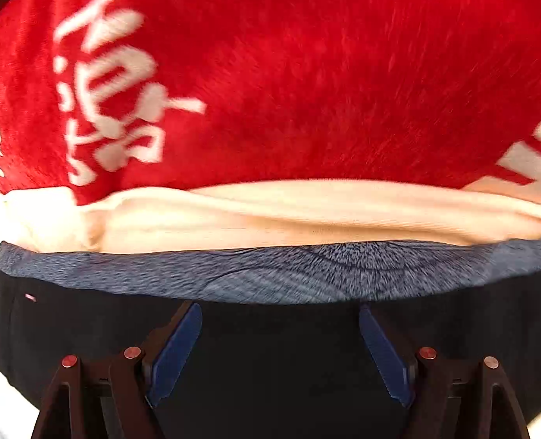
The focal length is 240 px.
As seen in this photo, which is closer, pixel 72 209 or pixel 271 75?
pixel 271 75

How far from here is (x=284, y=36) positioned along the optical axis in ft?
0.29

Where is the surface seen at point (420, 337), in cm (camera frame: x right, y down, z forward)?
(9.4, 7.3, 11.7)

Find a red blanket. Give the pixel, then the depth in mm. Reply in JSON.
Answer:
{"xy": [317, 89], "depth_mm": 112}

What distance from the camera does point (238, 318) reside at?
0.496ft

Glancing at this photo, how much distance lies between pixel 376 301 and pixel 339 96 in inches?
4.91

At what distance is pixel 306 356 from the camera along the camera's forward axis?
0.426 ft

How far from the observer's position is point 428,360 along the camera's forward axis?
0.206ft

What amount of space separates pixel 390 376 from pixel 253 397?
0.300 feet

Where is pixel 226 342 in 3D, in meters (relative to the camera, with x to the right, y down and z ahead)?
(-0.030, 0.081, 0.144)

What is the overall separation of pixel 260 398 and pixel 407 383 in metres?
0.10

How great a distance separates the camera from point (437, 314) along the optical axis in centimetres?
12.3

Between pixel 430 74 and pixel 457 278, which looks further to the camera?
pixel 457 278

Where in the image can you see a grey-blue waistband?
[278, 277]

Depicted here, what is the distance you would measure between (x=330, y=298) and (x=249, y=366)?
0.07 meters

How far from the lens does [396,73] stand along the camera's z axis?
92 mm

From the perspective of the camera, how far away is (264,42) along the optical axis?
94mm

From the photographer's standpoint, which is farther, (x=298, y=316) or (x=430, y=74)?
(x=298, y=316)

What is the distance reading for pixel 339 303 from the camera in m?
0.14

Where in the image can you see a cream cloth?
(278, 214)
